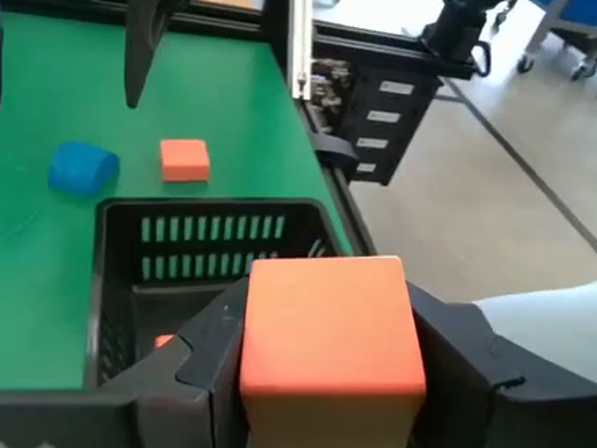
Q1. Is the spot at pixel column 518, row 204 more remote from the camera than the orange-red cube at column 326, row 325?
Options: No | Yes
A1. Yes

